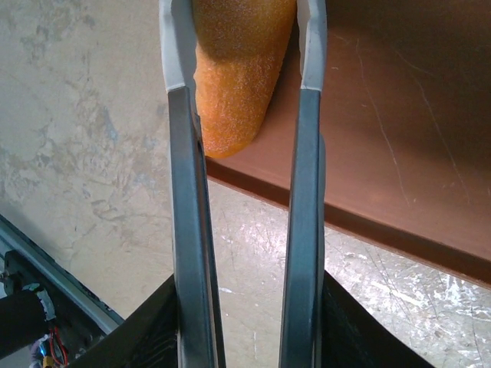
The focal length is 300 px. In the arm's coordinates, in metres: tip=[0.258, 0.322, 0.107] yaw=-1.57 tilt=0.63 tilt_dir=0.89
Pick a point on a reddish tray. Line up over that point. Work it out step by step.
Reddish tray: at (399, 130)
Where the gripper would land: (250, 284)
Error right in the image ~ 0.034 m
Error up in the image ~ 0.052 m
Image right, in the arm's axes = (cos(yaw), sin(yaw)) = (cos(-1.57), sin(-1.57)) = (0.001, -1.000)
Image up, in the arm's axes = (-sin(yaw), cos(yaw)) = (1.000, 0.001)
Move = error right * image right + error up * image up = 0.034 * (0.001, -1.000) + 0.052 * (1.000, 0.001) = (0.052, -0.034) m
Goal = tip + move = (0.258, 0.322) + (0.052, -0.034) = (0.310, 0.288) m
Distance to move = sqrt(0.052**2 + (-0.034)**2) = 0.062 m
Lined up already (within 0.02 m)? 0.062 >= 0.02, so no
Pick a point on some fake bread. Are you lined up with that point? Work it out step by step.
Fake bread: at (234, 100)
Where the gripper would land: (250, 284)
Error right in the image ~ -0.038 m
Error up in the image ~ 0.068 m
Image right, in the arm's axes = (cos(yaw), sin(yaw)) = (cos(-1.57), sin(-1.57)) = (0.001, -1.000)
Image up, in the arm's axes = (-sin(yaw), cos(yaw)) = (1.000, 0.001)
Move = error right * image right + error up * image up = -0.038 * (0.001, -1.000) + 0.068 * (1.000, 0.001) = (0.068, 0.038) m
Goal = tip + move = (0.258, 0.322) + (0.068, 0.038) = (0.326, 0.360) m
Distance to move = sqrt(0.068**2 + 0.038**2) = 0.078 m
Lined up (within 0.02 m)? 0.078 >= 0.02, so no
